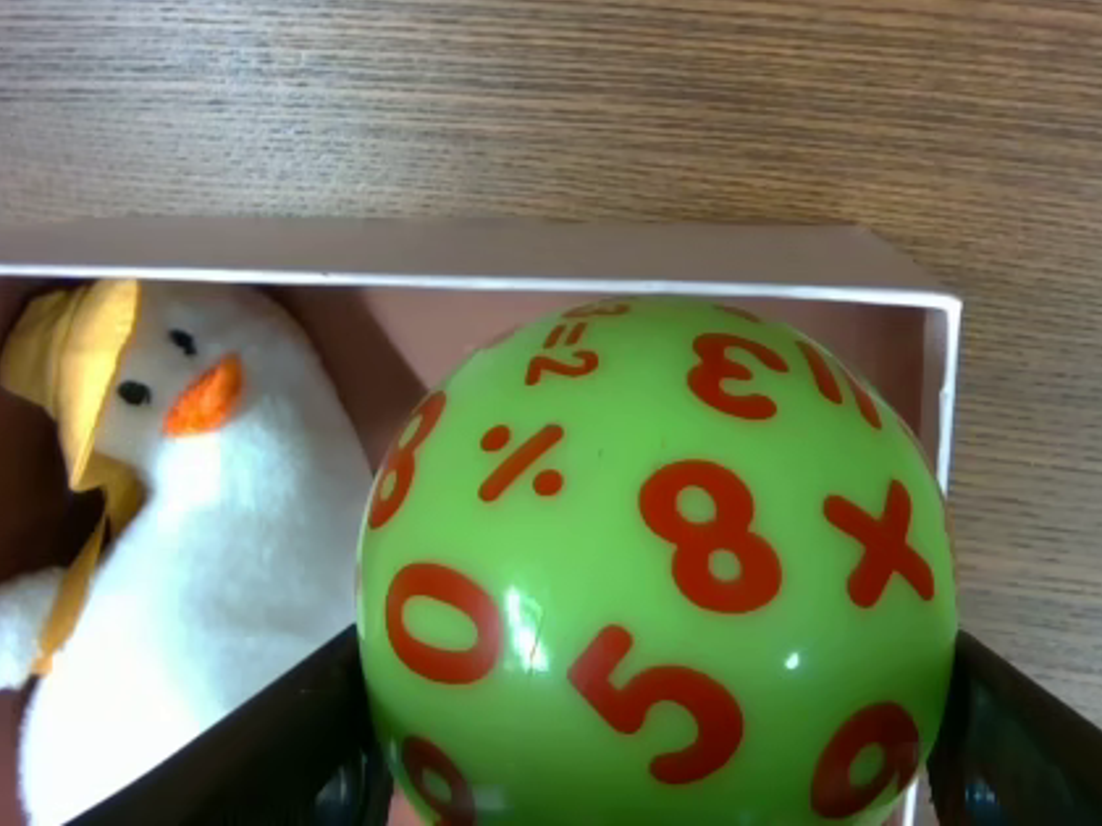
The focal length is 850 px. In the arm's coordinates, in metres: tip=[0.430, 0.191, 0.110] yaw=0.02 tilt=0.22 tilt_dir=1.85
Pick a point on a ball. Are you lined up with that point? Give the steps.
Ball: pixel (657, 591)
Spot straight below the gripper: (705, 385)
Offset right in the picture ≈ 0.000 m
Offset up in the picture ≈ 0.020 m (measured in the arm's xy plane; from this camera angle, the point appears below the landing spot)
Picture right, in the arm's axes = (cos(yaw), sin(yaw)) = (cos(0.02), sin(0.02)) = (1.000, 0.020)
Picture up, in the arm's axes = (-sin(yaw), cos(yaw)) = (-0.020, 1.000)
Move = offset right · picture right + offset up · picture up = 0.000 · (1.000, 0.020) + 0.020 · (-0.020, 1.000) = (0.000, 0.020) m
Target = tip + move = (0.430, 0.191) + (0.000, 0.020) = (0.430, 0.211) m
Distance to move = √(0.000² + 0.020²) = 0.02000 m
Lined up (within 0.02 m)? 0.02000 ≥ 0.02, so no
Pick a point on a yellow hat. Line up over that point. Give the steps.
Yellow hat: pixel (66, 342)
Spot straight below the gripper: (705, 385)
Offset right in the picture ≈ -0.129 m
Offset up in the picture ≈ 0.019 m
Picture right, in the arm's axes = (cos(yaw), sin(yaw)) = (cos(0.02), sin(0.02)) = (1.000, 0.020)
Picture up, in the arm's axes = (-sin(yaw), cos(yaw)) = (-0.020, 1.000)
Move = offset right · picture right + offset up · picture up = -0.129 · (1.000, 0.020) + 0.019 · (-0.020, 1.000) = (-0.129, 0.016) m
Target = tip + move = (0.430, 0.191) + (-0.129, 0.016) = (0.301, 0.207) m
Distance to move = √((-0.129)² + 0.016²) = 0.130 m
Already lined up (within 0.02 m)? 0.130 ≥ 0.02, so no
